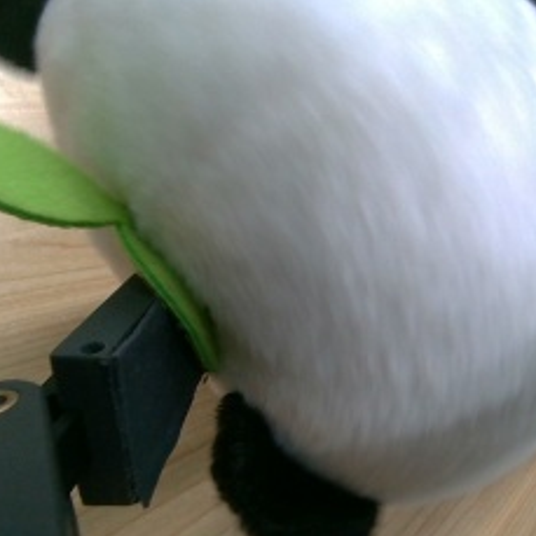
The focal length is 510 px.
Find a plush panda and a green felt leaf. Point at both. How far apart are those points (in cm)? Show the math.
Plush panda: pixel (378, 160), depth ≈ 6.7 cm
Green felt leaf: pixel (169, 284), depth ≈ 8.0 cm
Gap across the image ≈ 3.6 cm
Depth gap = 8.0 - 6.7 = 1.3 cm
Distance = √(gap across the image² + depth gap²) = √(3.6² + 1.3²) = 3.8 cm
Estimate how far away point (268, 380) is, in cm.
8.2
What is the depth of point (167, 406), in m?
0.082
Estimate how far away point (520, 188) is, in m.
0.078
